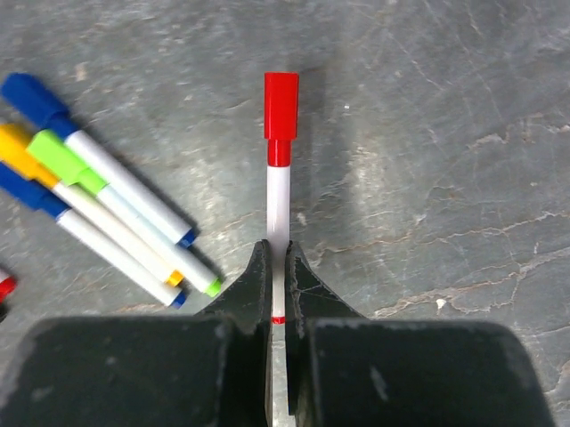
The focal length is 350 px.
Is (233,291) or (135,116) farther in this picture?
(135,116)

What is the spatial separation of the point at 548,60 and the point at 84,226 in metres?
0.21

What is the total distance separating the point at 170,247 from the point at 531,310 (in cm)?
17.4

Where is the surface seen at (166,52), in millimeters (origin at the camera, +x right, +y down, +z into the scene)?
(-50, -69, 148)

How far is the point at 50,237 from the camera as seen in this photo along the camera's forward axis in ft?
0.58

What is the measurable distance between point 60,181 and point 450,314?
0.20 meters

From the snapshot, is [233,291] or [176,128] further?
[176,128]

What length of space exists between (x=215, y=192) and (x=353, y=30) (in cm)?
9.1

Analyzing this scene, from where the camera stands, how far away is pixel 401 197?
15.5 cm

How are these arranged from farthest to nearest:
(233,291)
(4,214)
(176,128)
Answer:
(4,214) > (176,128) > (233,291)

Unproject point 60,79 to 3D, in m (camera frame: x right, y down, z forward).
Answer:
(-0.101, -0.061, 0.155)

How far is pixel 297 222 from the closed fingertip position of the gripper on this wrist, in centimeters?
2.0

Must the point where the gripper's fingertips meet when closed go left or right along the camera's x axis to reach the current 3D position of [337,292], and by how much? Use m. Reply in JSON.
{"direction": "right", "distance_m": 0.027}

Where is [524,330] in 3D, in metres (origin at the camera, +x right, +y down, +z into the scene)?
(0.116, 0.056, 0.167)

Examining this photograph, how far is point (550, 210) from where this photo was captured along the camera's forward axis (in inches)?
5.93

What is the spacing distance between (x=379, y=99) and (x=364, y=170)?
0.03 meters

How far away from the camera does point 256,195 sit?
16.1 centimetres

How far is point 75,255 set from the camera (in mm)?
179

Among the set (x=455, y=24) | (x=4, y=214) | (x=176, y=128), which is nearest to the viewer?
(x=455, y=24)

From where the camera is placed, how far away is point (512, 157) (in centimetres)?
14.6

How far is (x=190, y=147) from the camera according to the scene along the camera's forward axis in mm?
158

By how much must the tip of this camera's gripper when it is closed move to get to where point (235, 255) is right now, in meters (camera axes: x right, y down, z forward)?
(-0.022, 0.003, 0.021)

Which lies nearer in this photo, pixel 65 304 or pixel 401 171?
pixel 401 171

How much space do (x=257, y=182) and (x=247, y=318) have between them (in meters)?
0.09

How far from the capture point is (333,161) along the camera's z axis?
0.504 feet

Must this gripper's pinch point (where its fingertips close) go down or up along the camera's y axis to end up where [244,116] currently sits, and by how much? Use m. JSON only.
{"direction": "up", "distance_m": 0.060}

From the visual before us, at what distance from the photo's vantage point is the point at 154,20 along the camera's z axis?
0.14 m
